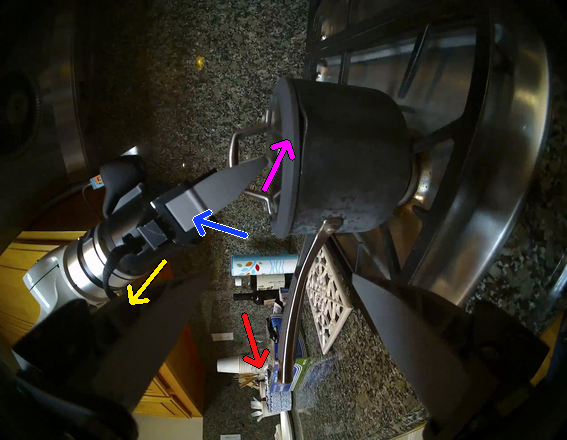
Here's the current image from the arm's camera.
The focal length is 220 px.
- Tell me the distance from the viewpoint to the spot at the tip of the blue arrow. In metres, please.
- around 0.154 m
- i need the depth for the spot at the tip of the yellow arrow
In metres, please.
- around 0.073 m
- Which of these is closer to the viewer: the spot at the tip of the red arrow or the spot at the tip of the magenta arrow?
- the spot at the tip of the magenta arrow
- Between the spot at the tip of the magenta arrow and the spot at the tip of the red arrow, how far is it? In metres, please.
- around 1.102 m
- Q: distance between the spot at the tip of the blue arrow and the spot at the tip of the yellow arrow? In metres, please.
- around 0.086 m
